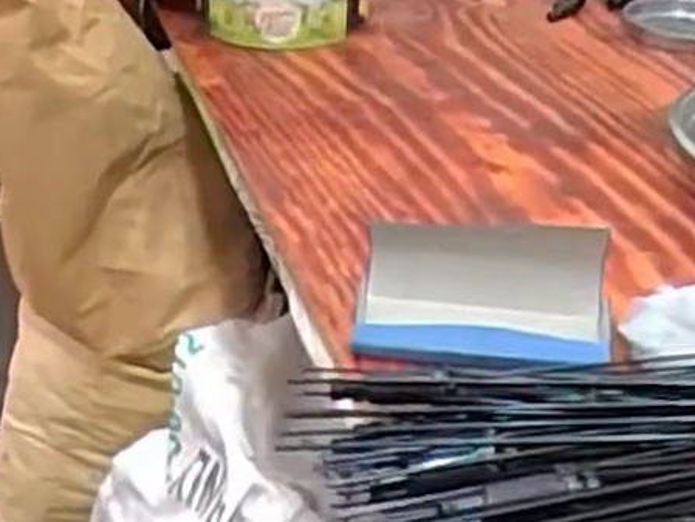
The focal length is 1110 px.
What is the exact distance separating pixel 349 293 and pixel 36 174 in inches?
23.59

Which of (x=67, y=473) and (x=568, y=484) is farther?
(x=67, y=473)

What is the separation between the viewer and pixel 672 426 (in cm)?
58.0

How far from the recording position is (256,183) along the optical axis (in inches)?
38.41

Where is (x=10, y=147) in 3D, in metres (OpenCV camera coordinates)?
(-0.376, -0.127, 1.255)

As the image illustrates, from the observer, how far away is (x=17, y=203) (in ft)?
4.36

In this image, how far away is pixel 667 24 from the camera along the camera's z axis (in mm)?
1288

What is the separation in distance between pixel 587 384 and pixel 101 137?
78.1cm

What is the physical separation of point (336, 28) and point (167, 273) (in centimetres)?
36.1

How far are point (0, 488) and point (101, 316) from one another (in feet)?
1.39

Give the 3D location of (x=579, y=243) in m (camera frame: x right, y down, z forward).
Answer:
(0.156, -0.012, 0.741)

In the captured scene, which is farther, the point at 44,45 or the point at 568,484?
the point at 44,45

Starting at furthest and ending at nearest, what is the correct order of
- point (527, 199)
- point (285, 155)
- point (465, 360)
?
point (285, 155)
point (527, 199)
point (465, 360)

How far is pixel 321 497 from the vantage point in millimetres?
1011

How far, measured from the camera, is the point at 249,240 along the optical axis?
4.861 feet

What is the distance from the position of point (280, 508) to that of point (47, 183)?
483mm

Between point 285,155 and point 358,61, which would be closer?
point 285,155

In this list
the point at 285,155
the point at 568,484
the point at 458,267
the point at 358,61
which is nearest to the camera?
the point at 568,484

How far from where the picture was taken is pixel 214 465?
1.09 m

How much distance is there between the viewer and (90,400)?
1501mm

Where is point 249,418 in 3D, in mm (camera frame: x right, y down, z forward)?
(-93, 151, 1095)

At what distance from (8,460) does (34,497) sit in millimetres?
66

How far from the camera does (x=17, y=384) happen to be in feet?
5.24
